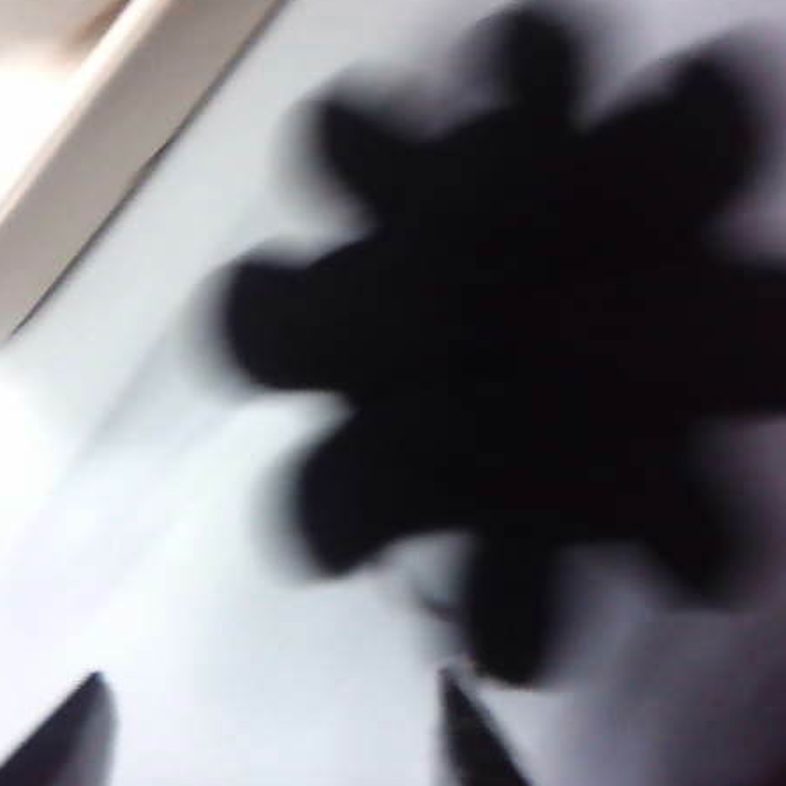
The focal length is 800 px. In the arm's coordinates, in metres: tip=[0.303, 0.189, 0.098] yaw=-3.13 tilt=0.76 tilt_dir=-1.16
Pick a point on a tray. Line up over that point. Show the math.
Tray: pixel (124, 122)
Where the gripper would land: (421, 600)
Offset right in the image ~ -0.053 m
Offset up in the image ~ 0.093 m
Image right, in the arm's axes = (cos(yaw), sin(yaw)) = (cos(-3.13), sin(-3.13)) = (-1.000, -0.012)
Image up, in the arm's axes = (-sin(yaw), cos(yaw)) = (0.012, -1.000)
Move = offset right * image right + offset up * image up = -0.053 * (-1.000, -0.012) + 0.093 * (0.012, -1.000) = (0.054, -0.092) m
Goal = tip + move = (0.303, 0.189) + (0.054, -0.092) = (0.357, 0.097) m
Distance to move = sqrt(0.054**2 + (-0.092)**2) = 0.107 m
Lined up before moving (within 0.02 m)? 0.107 >= 0.02, so no
